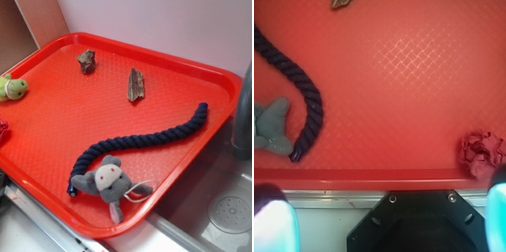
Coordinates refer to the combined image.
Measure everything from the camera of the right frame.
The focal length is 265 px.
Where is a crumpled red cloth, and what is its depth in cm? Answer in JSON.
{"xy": [483, 151], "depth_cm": 26.0}
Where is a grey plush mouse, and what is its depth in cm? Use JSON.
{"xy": [256, 127], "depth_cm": 24.6}
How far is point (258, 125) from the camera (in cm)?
24.7
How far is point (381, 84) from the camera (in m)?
0.285
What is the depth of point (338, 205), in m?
0.277
